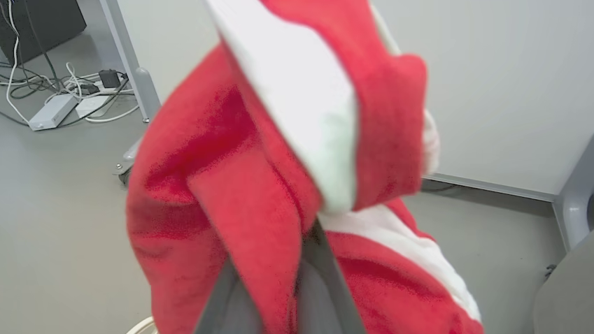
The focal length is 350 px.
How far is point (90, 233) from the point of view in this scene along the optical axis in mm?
746

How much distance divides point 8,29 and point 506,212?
1.979 m

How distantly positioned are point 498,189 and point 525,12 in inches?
13.60

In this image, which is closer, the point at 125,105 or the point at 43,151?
the point at 43,151

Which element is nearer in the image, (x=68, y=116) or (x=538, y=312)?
(x=538, y=312)

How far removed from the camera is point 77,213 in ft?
2.612

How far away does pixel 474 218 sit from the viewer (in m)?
0.733

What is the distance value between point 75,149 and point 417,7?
3.244 feet

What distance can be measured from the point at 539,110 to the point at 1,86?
6.098 ft

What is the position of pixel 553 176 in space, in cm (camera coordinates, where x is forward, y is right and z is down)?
(64.4, 47.8, 1.8)

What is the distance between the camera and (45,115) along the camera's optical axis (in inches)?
44.45

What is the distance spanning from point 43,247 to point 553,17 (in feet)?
3.390

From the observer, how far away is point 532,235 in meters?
0.691

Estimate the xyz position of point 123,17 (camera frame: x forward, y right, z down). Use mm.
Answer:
(757, -392, -338)

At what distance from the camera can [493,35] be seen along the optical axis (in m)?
0.533

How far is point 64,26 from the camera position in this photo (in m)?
1.778

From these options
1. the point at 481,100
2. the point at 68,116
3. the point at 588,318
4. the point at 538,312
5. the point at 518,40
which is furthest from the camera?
the point at 68,116

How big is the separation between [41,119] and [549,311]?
140.9 centimetres

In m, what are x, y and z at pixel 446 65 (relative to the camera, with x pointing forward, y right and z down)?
(0.585, 0.250, -0.171)

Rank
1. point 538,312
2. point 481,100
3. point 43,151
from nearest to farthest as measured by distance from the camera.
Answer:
point 538,312 < point 481,100 < point 43,151

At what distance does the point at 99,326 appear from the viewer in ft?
1.896

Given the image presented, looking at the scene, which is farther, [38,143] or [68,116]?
[68,116]

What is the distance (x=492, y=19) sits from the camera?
0.521 metres
